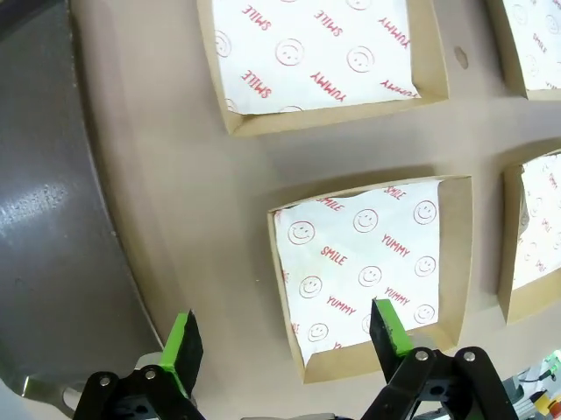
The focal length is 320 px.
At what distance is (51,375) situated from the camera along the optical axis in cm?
26.1

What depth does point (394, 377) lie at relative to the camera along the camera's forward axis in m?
0.08

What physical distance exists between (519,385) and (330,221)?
2.033ft

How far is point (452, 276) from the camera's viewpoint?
21.4cm

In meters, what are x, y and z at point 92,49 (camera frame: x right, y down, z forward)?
(-0.132, -0.116, 0.175)

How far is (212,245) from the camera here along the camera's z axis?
0.713ft

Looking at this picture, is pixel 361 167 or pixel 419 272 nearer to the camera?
pixel 361 167

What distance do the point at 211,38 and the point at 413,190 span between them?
0.533 feet

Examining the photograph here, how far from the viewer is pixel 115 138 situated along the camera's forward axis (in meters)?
0.19

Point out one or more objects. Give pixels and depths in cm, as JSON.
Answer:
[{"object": "paper-lined box", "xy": [367, 262], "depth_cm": 22.3}]

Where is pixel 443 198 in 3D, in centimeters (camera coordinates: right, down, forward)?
(11.6, -1.1, 20.6)

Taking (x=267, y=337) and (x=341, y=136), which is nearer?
(x=341, y=136)

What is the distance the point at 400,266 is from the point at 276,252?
0.10 metres

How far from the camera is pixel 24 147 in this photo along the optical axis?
189mm

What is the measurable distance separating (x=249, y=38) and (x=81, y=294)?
0.23m

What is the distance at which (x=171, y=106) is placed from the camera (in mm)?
190

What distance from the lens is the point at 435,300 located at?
235mm

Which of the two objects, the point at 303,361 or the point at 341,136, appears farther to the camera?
the point at 303,361
